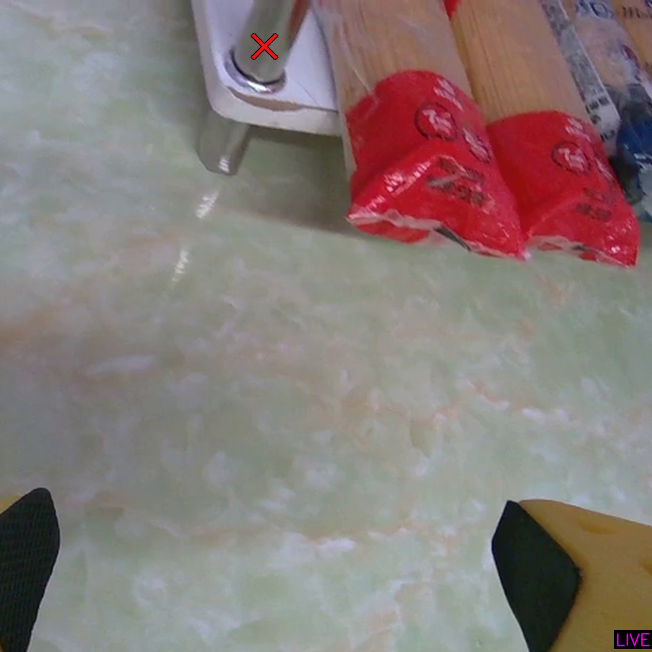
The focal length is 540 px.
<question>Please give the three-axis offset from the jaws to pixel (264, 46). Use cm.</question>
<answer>0.8 centimetres to the left, 6.6 centimetres up and 19.4 centimetres forward from the fingertips.</answer>
